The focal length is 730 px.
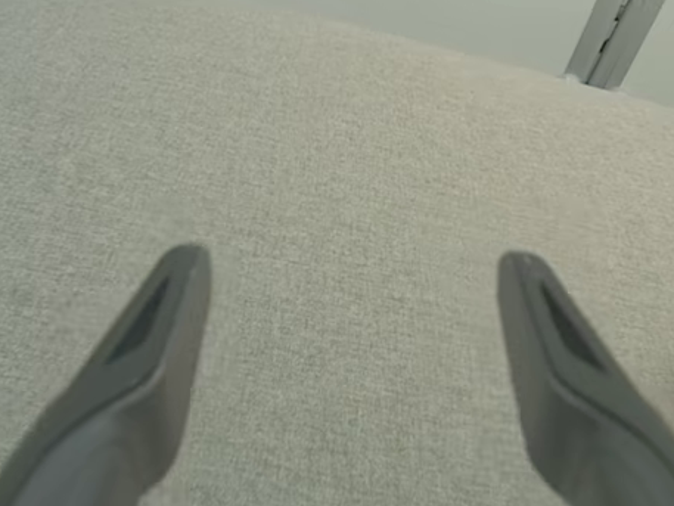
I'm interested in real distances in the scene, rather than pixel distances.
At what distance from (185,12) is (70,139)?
17.3cm

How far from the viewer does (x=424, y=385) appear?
25.1 cm

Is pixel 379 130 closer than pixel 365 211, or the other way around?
pixel 365 211

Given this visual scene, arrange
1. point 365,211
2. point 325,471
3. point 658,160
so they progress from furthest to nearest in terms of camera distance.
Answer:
point 658,160, point 365,211, point 325,471

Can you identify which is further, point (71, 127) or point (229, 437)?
point (71, 127)

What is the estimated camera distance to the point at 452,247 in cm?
30.8

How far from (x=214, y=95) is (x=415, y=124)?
10.6cm

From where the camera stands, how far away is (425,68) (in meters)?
0.46

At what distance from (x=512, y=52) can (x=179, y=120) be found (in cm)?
64.8

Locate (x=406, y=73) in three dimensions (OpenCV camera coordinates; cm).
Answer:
(4.3, -11.2, 44.2)

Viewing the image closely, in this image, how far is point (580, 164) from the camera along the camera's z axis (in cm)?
39.2

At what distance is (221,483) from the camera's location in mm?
211

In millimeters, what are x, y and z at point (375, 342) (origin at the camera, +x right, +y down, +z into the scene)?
(14, 32, 259)

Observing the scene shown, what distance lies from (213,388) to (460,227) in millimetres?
141

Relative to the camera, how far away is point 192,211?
289 mm

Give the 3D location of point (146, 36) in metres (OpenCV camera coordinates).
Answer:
(-0.107, -0.123, 0.402)

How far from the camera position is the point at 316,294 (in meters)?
0.27

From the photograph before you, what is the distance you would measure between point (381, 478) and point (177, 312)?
0.15 metres

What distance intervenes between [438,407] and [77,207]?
0.15 metres

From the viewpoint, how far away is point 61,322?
0.24 m

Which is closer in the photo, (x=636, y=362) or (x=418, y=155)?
(x=636, y=362)

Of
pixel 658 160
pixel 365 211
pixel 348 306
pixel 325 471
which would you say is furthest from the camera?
pixel 658 160

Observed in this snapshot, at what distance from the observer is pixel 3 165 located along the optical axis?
0.29 m
